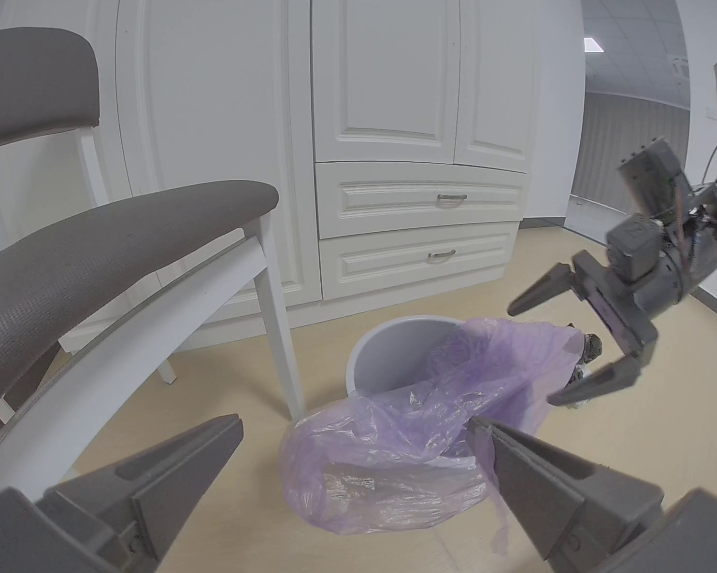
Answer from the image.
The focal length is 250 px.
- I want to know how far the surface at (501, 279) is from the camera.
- 1007mm
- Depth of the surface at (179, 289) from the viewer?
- 158mm
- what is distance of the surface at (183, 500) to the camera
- 49mm
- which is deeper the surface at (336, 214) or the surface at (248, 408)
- the surface at (336, 214)
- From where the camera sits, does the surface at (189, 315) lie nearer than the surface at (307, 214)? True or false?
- true
